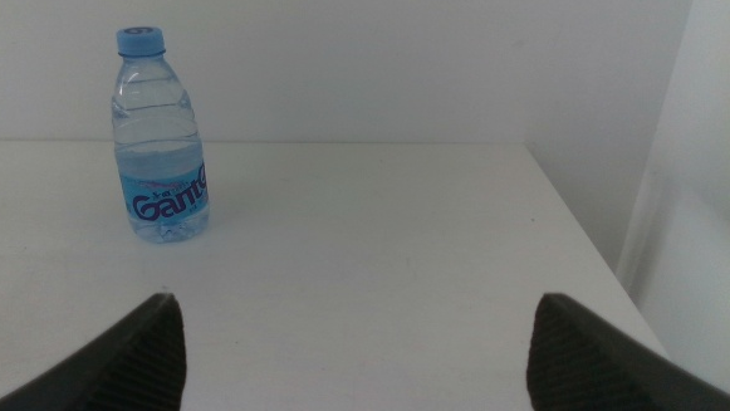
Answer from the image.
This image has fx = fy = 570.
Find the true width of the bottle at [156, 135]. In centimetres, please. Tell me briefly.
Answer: Edge to edge, the bottle at [156, 135] spans 6.1 cm.
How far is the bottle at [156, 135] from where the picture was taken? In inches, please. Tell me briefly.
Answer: Looking through the camera, the bottle at [156, 135] is about 16.6 in away.
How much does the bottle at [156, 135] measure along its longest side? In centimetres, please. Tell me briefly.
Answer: The actual length of the bottle at [156, 135] is close to 16.5 cm.
